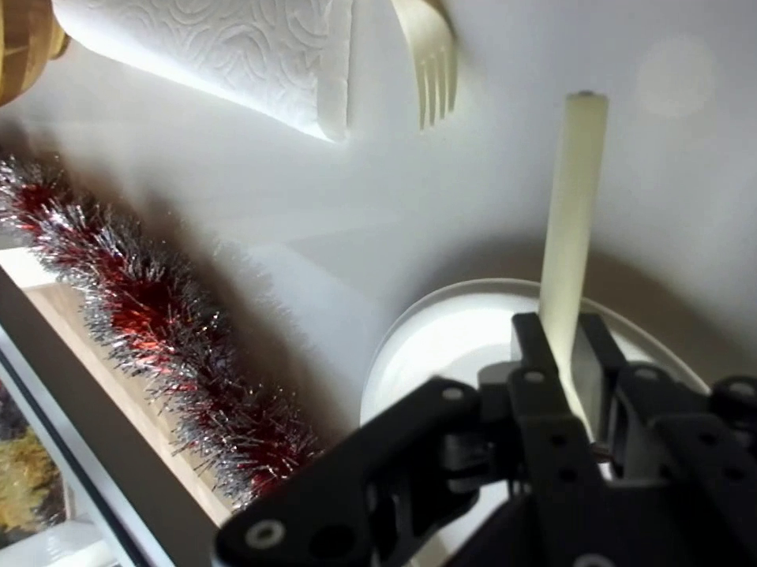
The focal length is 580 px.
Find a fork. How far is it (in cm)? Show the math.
Position in the image: (432, 60)
Endpoints: (413, 63), (457, 53)
Apparent size = sqrt((457 - 413)^2 + (63 - 53)^2) = 45 px
Physical size: about 2.0 cm
Depth = focal length * physical size / apparent size = 580 * 2.0 / 45 = 25.8 cm
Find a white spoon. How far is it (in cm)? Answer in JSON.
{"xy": [576, 190], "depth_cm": 14.9}
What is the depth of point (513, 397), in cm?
12.1
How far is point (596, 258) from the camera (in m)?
0.236
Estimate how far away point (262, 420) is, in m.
0.404
